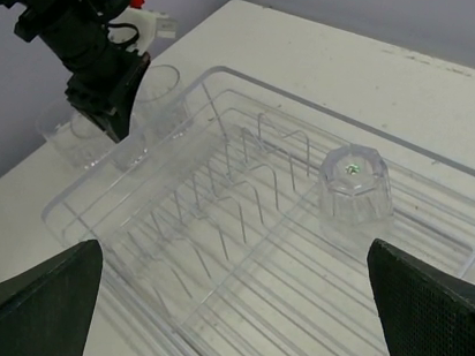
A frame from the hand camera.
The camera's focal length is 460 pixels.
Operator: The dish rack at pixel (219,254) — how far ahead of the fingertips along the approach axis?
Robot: 0.210 m.
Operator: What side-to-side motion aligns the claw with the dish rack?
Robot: 0.018 m left.
